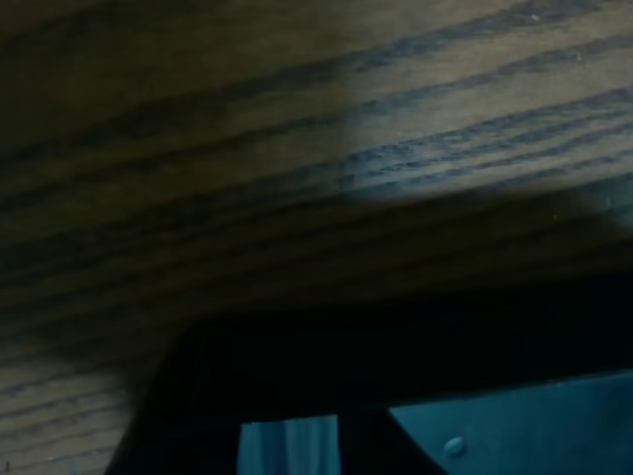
**Question:** Who's closer to the camera, pixel 631,358 or pixel 321,440? Answer in a sentence.
**Answer:** I'd say pixel 631,358.

**Question:** Which has the larger distance to the camera, pixel 282,284 or pixel 53,98? Answer in a sentence.
**Answer:** Pixel 282,284 lies farther out.

**Question:** How far back from the lens is pixel 15,292? (Unit: inches) Answer in a sentence.
**Answer:** The depth is 3.7 in.

